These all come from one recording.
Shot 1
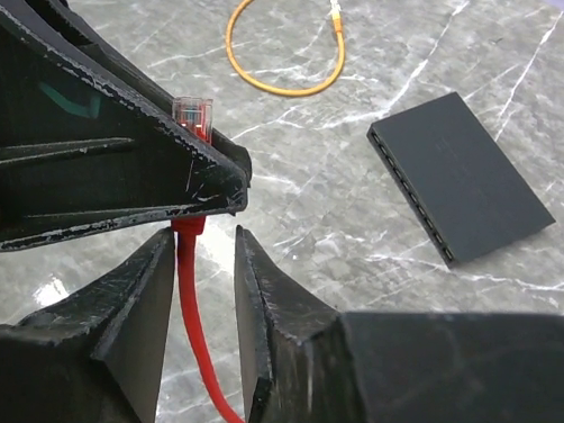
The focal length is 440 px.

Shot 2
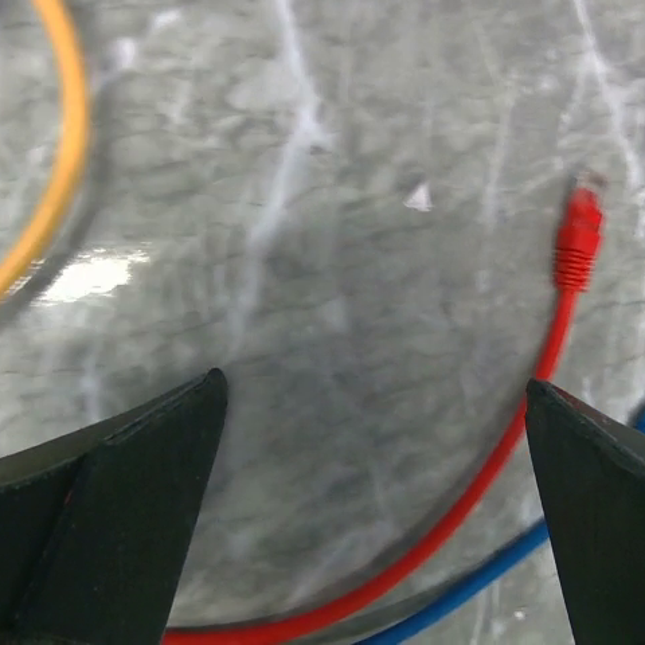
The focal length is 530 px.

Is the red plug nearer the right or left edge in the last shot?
Right
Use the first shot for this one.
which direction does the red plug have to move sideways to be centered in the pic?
Right
